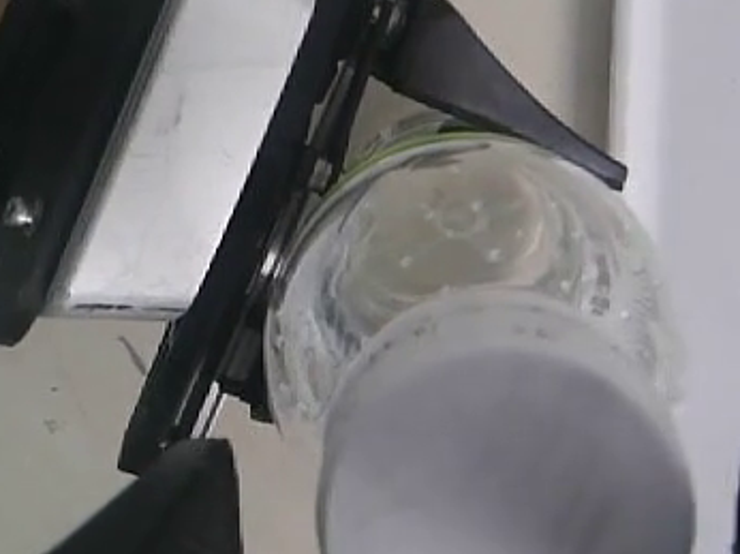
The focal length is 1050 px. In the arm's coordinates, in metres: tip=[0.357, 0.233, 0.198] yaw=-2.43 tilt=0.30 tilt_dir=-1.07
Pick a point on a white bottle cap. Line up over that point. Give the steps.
White bottle cap: pixel (505, 537)
Spot straight below the gripper: (493, 517)
Error right in the image ≈ 0.000 m
Error up in the image ≈ 0.003 m
Image right, in the arm's axes = (cos(yaw), sin(yaw)) = (cos(-2.43), sin(-2.43)) = (-0.757, -0.653)
Image up, in the arm's axes = (-sin(yaw), cos(yaw)) = (0.653, -0.757)
Move = error right · image right + error up · image up = 0.000 · (-0.757, -0.653) + 0.003 · (0.653, -0.757) = (0.002, -0.002) m
Target = tip + move = (0.357, 0.233) + (0.002, -0.002) = (0.359, 0.231) m
Length of the move = √(0.002² + (-0.002)²) = 0.003 m
Lined up before the move (within 0.02 m)? 0.003 < 0.02, so yes
